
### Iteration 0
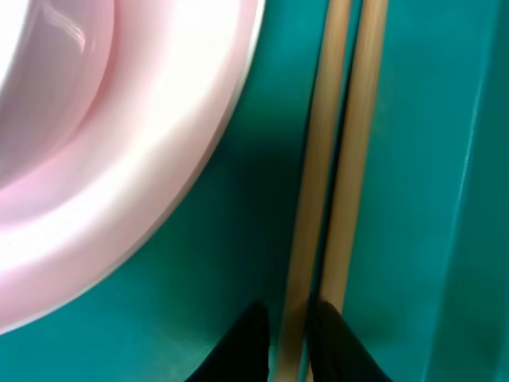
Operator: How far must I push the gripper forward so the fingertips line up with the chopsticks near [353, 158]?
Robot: 0.019 m

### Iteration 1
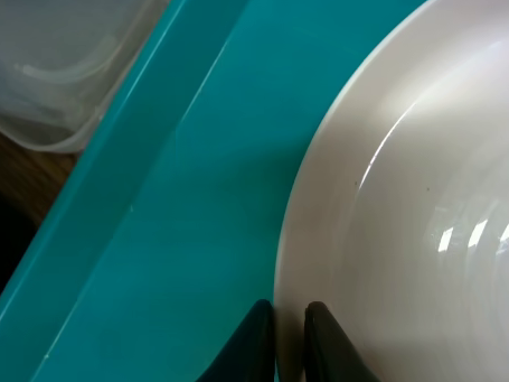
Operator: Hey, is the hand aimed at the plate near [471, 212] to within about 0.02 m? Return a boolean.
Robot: false
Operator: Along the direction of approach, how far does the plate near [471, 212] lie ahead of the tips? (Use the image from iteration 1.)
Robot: 0.012 m
